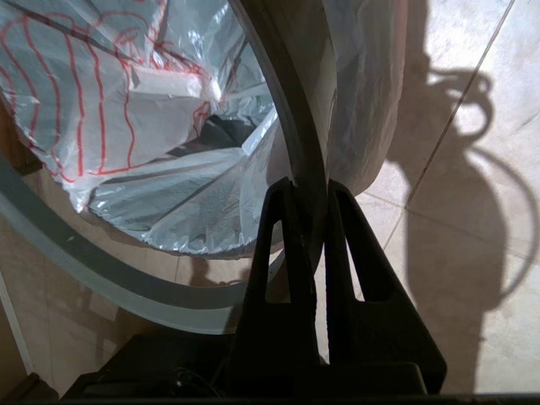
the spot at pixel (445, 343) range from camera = 53cm
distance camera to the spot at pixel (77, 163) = 26cm
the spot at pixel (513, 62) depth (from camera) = 37cm
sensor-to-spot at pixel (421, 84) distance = 40cm
